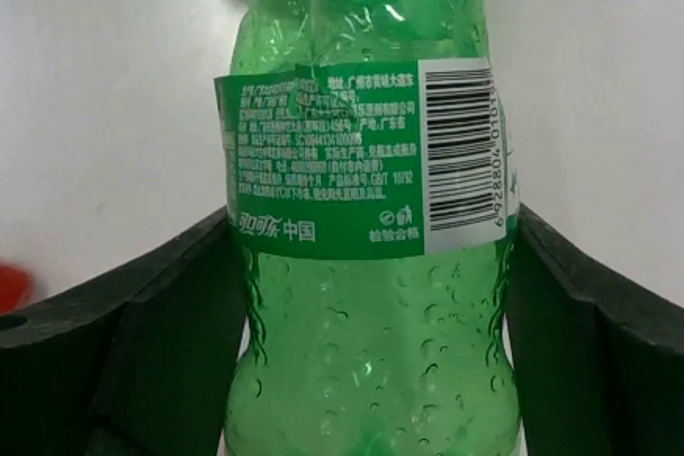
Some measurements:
Operator: What about the green bottle near (374, 406), within 90 millimeters of the jaw tips? Write 1 for yes and 0 for no.
Robot: 1
